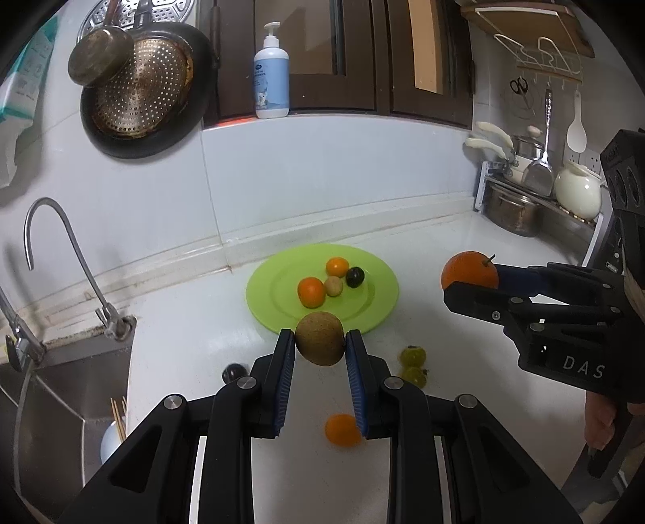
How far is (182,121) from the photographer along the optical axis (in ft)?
0.86

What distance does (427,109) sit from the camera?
50.0 cm

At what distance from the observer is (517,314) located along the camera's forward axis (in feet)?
0.29

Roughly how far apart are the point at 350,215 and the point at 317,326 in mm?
412

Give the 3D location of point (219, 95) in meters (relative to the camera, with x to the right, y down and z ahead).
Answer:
(-0.177, -0.315, 0.330)

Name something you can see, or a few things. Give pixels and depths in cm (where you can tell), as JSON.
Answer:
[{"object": "white jar", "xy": [577, 194]}, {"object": "green plate", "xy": [375, 315], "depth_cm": 30.4}, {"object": "brown kiwi", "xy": [321, 337], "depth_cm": 11.2}]

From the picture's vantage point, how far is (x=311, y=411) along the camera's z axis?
218 mm

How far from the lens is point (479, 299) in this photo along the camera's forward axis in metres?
0.11

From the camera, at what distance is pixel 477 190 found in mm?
647

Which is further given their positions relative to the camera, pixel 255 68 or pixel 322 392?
pixel 255 68

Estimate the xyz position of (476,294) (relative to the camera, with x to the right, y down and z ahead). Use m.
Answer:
(0.086, 0.011, 0.116)

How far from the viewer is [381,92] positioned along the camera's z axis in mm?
438

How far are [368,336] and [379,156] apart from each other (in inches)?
14.18

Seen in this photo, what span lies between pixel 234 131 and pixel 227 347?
31.8 centimetres

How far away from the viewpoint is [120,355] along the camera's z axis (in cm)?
27.1

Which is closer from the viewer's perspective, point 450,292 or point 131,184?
point 450,292

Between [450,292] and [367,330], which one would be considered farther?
[367,330]

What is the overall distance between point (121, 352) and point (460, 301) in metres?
0.43
